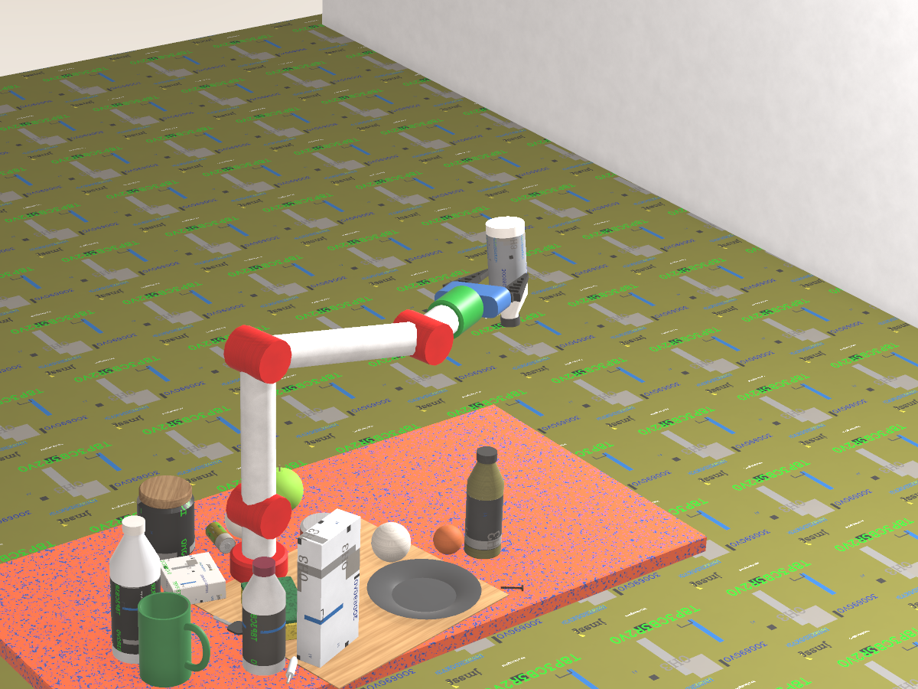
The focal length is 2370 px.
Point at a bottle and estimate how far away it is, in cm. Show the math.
Pixel: (131, 586)
Edges: (135, 515), (135, 663)
Size in the image = 663 - 515 = 148 px
Actual size ≈ 20.5 cm
Distance = focal length · actual size / size in the image = 2370 · 20.5 / 148 = 328.3 cm
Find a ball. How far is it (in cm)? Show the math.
Pixel: (391, 542)
Edges: (371, 542), (410, 542)
Size in the image = 410 - 371 = 39 px
Actual size ≈ 5.5 cm
Distance = focal length · actual size / size in the image = 2370 · 5.5 / 39 = 334.2 cm
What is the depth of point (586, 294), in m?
6.458
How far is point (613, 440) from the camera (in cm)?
569.9
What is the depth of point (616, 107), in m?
7.186
